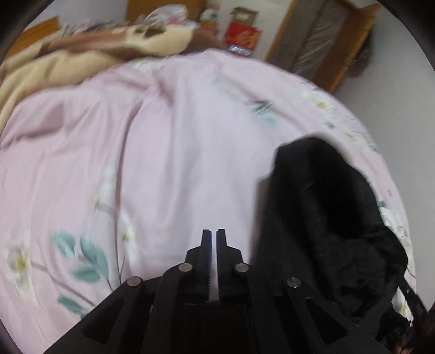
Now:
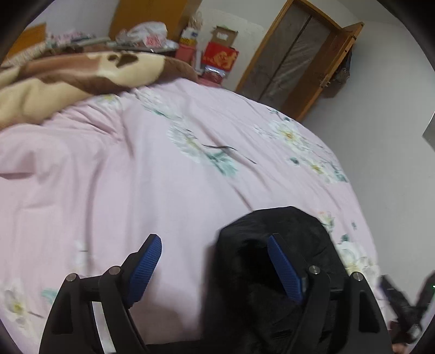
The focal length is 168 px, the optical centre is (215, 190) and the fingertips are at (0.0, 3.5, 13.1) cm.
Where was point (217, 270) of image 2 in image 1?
[277, 194]
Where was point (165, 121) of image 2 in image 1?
[203, 75]
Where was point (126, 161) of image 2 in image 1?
[164, 106]
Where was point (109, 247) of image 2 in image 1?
[143, 180]
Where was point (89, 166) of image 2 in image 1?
[124, 111]
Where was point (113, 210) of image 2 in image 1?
[151, 144]
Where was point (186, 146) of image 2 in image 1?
[226, 97]
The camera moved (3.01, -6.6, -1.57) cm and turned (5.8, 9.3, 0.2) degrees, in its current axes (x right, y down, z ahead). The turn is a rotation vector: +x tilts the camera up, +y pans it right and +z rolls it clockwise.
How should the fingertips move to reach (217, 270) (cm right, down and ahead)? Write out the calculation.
In image 1: (277, 194)
Lens distortion: too large to triangulate
Estimated depth ≈ 17.5 cm
Right of the camera ≈ 0.2 cm
Down from the camera ≈ 9.1 cm
Offset = (right, down, depth) - fingertips = (0.2, 9.1, 17.5) - (0.0, 3.5, 13.1) = (0.2, 5.6, 4.4) cm
Between the fingers? no
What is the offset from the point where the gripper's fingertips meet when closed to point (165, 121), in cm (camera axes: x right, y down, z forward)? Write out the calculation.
In image 1: (203, 75)
Lens distortion: too large to triangulate
Estimated depth ≈ 30.6 cm
Right of the camera ≈ -10.1 cm
Down from the camera ≈ -13.9 cm
Offset = (right, down, depth) - fingertips = (-10.1, -13.9, 30.6) - (0.0, 3.5, 13.1) = (-10.1, -17.4, 17.5) cm
Between the fingers? no
